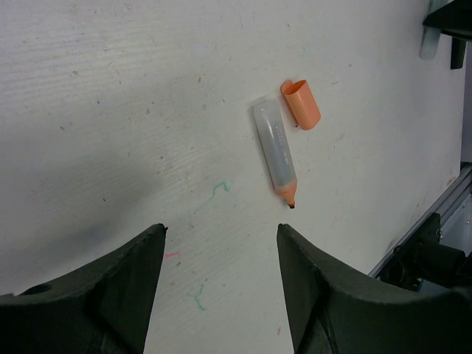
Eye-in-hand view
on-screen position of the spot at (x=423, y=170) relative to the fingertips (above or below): above
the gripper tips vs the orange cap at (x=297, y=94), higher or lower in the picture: lower
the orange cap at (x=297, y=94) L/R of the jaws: right
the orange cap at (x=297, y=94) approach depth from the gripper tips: 13 centimeters
